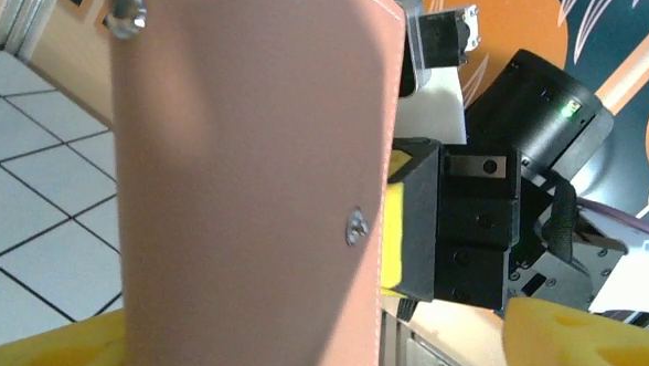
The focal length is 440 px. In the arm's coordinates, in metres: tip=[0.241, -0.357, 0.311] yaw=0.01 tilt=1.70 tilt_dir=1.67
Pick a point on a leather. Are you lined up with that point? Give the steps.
Leather: at (257, 79)
Spot straight below the gripper: (346, 318)
Offset right in the picture ≈ -0.040 m
Offset up in the picture ≈ -0.020 m (measured parallel to the ground, though from here the point appears above the landing spot)
Picture right, in the arm's axes = (cos(yaw), sin(yaw)) = (cos(0.01), sin(0.01)) = (1.000, 0.010)
Picture up, in the arm's axes = (-sin(yaw), cos(yaw)) = (-0.010, 1.000)
Move = offset right × picture right + offset up × picture up = -0.040 × (1.000, 0.010) + (-0.020) × (-0.010, 1.000) = (-0.040, -0.020) m
Target = tip + move = (0.241, -0.357) + (-0.040, -0.020) = (0.201, -0.377) m
Distance to move = √((-0.040)² + (-0.020)²) = 0.045 m
Lined up (within 0.02 m)? 0.045 ≥ 0.02, so no
